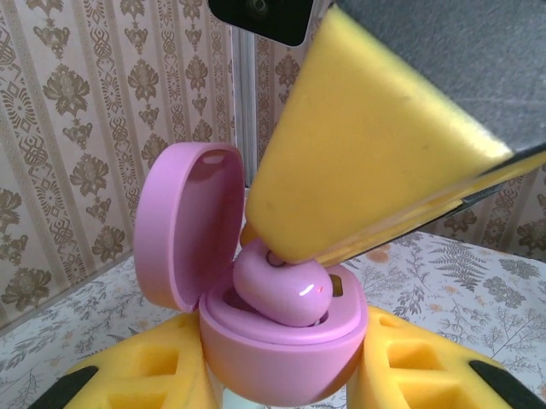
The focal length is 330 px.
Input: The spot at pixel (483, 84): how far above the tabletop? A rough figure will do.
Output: 36 cm
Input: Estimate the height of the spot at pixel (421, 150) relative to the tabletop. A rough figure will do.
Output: 35 cm
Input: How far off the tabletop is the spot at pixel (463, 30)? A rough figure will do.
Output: 37 cm
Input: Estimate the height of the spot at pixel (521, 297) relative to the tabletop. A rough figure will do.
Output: 0 cm
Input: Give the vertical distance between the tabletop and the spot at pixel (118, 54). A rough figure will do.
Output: 34 cm
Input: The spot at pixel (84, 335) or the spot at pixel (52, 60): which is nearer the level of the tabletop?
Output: the spot at pixel (84, 335)
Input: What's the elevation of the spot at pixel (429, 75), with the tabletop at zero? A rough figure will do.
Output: 36 cm
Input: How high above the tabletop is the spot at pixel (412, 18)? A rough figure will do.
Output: 37 cm
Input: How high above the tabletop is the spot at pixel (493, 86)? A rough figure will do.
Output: 36 cm
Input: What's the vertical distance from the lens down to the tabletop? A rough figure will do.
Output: 37 cm
